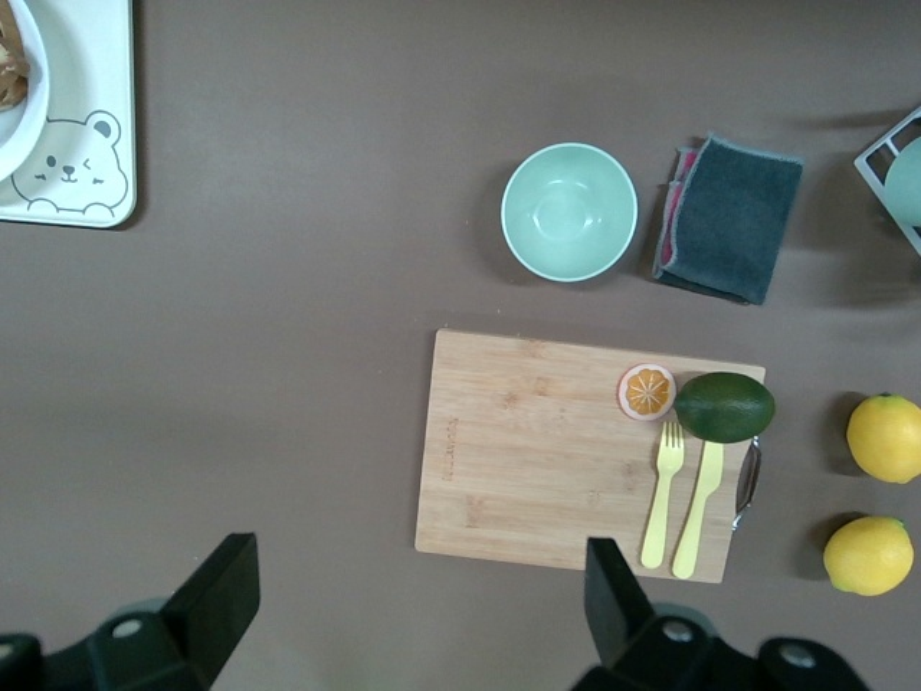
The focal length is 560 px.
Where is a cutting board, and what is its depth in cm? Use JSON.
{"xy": [538, 467], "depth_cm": 57.1}
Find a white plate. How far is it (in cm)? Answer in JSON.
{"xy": [23, 121], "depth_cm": 54.1}
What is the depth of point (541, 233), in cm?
53.3
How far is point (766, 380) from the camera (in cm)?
56.4
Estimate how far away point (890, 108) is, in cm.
52.0
